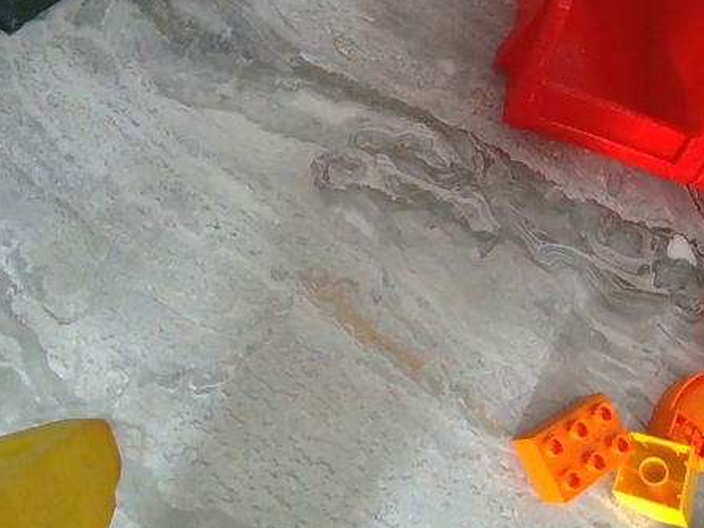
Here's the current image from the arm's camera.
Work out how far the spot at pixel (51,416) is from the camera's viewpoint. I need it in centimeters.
25.7
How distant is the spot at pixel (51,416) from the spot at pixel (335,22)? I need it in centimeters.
23.8
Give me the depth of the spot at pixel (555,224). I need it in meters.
0.340
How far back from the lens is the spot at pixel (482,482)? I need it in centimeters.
28.9
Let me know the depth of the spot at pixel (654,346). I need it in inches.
13.1
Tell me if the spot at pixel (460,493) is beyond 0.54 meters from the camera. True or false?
false
